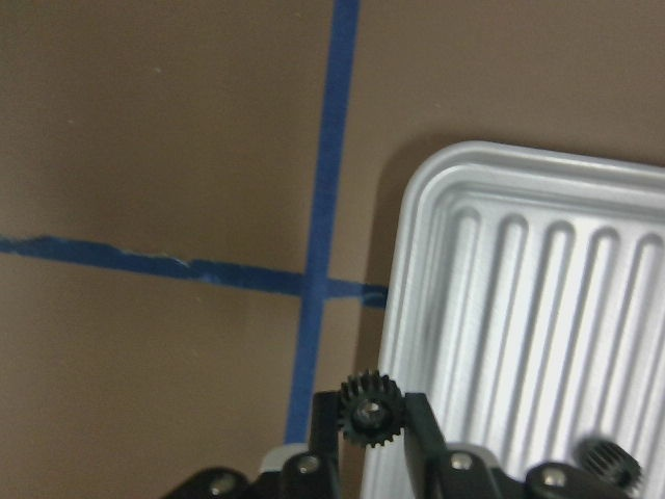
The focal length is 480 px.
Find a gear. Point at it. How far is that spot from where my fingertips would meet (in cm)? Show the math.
Where the fingertips would meet: at (370, 423), depth ~ 16.0 cm
Gear: at (370, 397), depth ~ 14.5 cm
Forward = object depth - fingertip depth = 14.5 - 16.0 = -1.5 cm
Right of the fingertips ~ -0.1 cm
Down from the fingertips ~ -1.3 cm
Total distance = sqrt(forward**2 + right**2 + down**2) = sqrt((-1.5)**2 + (-0.1)**2 + (-1.3)**2) = 2.0 cm
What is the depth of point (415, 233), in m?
0.20
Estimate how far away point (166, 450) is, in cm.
21.5
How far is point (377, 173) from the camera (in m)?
0.20
